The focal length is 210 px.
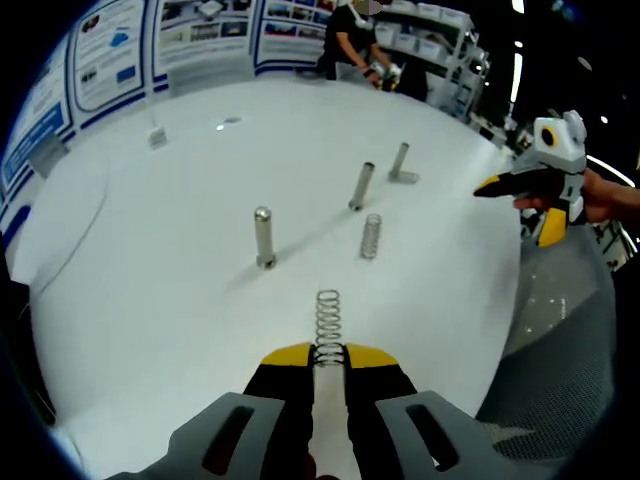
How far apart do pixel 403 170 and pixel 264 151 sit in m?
0.232

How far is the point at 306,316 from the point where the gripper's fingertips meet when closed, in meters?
0.043

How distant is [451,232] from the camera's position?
0.250 meters

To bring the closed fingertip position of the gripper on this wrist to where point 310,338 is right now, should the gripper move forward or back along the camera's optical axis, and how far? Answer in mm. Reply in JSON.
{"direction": "forward", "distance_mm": 29}

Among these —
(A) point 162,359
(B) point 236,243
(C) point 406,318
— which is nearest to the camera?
(A) point 162,359

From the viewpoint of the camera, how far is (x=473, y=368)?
0.137 meters

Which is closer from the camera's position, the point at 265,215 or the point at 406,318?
the point at 265,215

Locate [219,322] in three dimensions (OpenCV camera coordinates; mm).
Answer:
(-78, 58, 138)

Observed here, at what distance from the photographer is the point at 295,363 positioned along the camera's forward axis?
0.083 metres

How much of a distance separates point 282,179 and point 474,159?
0.657 metres

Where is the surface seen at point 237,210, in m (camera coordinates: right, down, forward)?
(-0.091, -0.036, 0.211)

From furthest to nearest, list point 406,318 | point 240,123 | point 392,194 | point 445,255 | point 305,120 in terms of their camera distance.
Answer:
point 305,120 > point 240,123 > point 392,194 > point 445,255 > point 406,318

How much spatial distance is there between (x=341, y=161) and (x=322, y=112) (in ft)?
0.898

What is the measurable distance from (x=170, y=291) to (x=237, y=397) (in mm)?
135

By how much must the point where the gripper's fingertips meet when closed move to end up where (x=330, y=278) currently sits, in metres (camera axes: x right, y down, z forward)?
(0.003, -0.030, 0.064)

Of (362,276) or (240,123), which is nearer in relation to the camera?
(362,276)

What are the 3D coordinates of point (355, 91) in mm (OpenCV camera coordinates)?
(162, -771, 858)

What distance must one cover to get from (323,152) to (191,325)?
0.301 meters

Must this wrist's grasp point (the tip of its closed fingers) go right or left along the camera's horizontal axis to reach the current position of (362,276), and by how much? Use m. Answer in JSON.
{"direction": "right", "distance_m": 0.031}

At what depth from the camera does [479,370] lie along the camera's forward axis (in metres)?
0.135

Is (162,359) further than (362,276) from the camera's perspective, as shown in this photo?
No

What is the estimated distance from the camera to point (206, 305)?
144 millimetres

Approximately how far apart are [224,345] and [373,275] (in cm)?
13.8

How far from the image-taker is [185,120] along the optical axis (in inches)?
14.74

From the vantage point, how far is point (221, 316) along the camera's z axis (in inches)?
5.57

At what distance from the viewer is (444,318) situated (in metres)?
0.169

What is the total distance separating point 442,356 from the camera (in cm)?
14.5
